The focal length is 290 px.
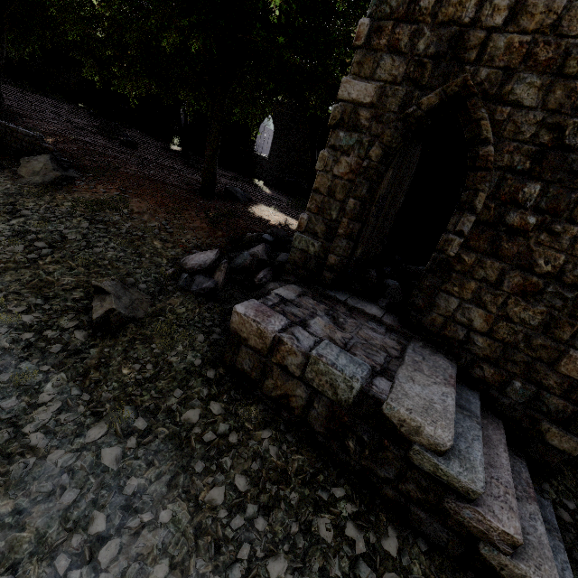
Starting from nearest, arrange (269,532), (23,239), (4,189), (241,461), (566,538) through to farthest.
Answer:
(269,532)
(241,461)
(566,538)
(23,239)
(4,189)

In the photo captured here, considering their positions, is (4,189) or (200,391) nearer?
(200,391)

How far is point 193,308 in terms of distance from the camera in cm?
610

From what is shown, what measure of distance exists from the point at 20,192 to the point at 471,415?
1167 cm

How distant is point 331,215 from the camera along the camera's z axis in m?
5.93

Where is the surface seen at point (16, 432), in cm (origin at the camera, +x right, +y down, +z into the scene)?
(-341, 179, 362)

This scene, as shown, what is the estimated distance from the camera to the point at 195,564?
3082 millimetres

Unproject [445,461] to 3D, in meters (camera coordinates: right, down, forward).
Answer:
(1.87, 2.06, 3.44)

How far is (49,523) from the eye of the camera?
306 cm

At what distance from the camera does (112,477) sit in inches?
138

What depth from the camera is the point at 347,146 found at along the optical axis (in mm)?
5492

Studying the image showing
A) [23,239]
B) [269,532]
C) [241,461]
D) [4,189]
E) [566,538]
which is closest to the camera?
[269,532]

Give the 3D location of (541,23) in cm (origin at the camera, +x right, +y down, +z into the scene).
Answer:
(341, -359, 390)

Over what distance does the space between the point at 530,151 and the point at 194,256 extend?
6.56 meters

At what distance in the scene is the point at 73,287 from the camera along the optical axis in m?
5.72

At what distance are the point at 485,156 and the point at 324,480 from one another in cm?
540

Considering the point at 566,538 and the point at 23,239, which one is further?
the point at 23,239

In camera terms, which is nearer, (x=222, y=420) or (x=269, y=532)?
(x=269, y=532)

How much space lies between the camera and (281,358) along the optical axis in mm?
4406

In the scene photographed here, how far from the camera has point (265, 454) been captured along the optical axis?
415 cm

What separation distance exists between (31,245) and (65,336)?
3074mm

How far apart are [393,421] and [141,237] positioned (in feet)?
23.6

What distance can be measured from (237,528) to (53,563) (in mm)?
1799
